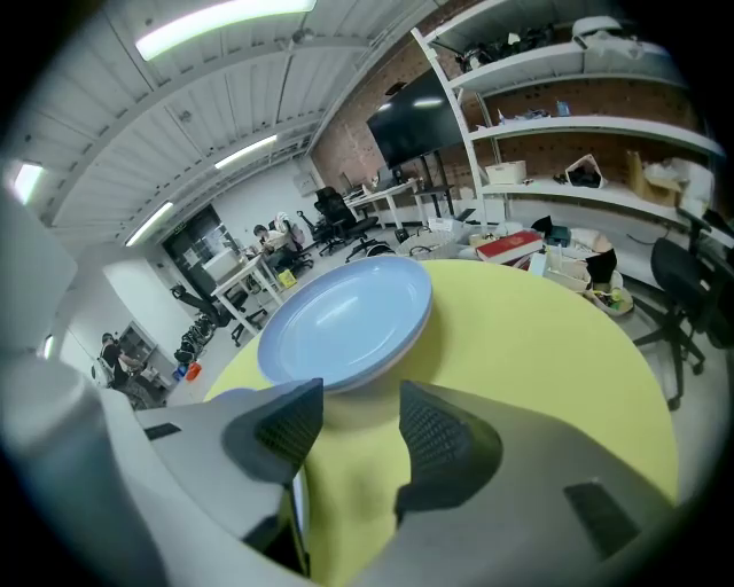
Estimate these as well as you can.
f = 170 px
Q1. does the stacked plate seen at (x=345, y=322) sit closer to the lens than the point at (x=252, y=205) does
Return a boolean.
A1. true

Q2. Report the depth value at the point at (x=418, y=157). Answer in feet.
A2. 5 ft

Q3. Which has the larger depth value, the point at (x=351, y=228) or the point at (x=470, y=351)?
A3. the point at (x=351, y=228)

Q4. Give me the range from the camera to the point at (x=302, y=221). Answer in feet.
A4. 15 ft

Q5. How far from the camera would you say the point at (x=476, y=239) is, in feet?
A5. 4 ft

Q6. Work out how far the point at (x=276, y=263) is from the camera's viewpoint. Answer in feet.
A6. 10 ft

